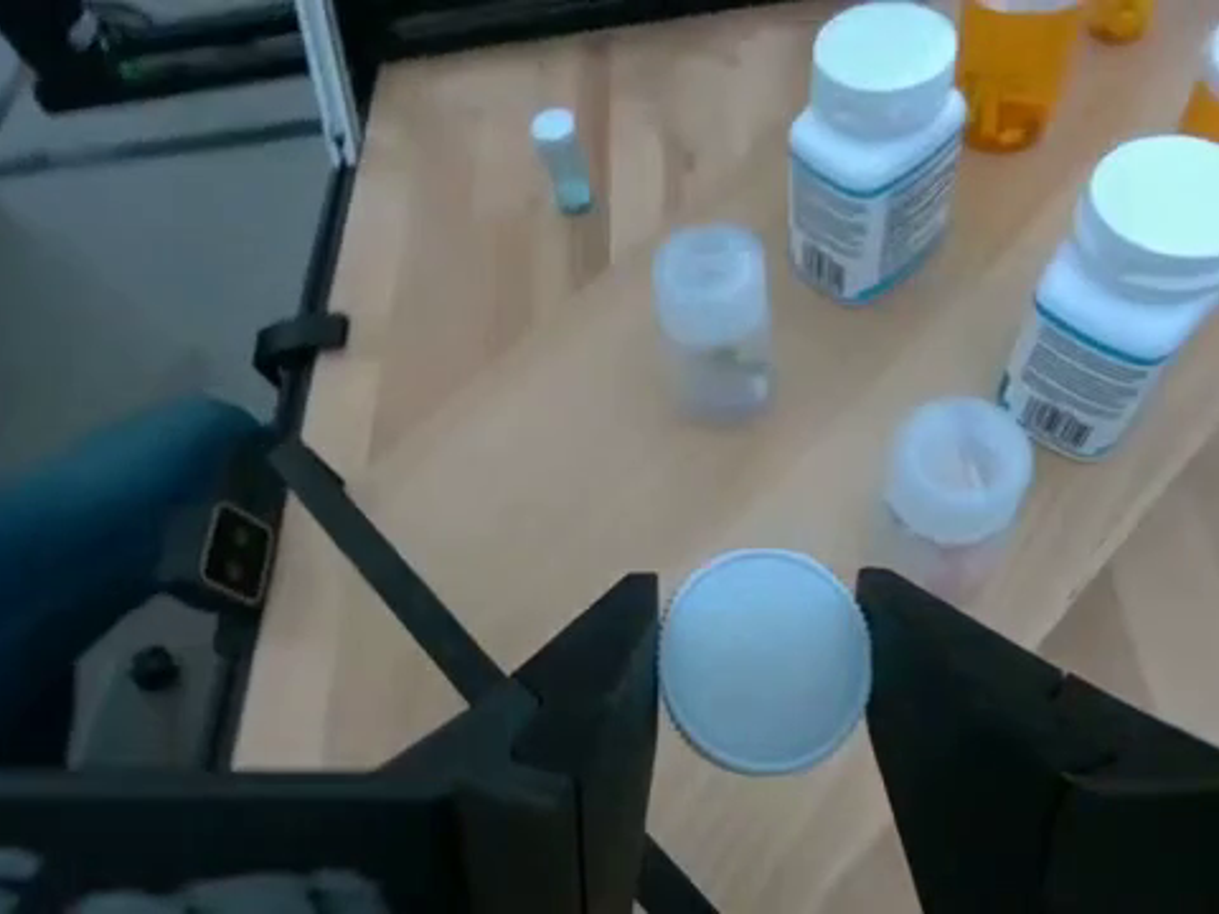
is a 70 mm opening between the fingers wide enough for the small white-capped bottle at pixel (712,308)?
Yes.
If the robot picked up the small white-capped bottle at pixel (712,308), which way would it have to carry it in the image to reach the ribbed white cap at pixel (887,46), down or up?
up
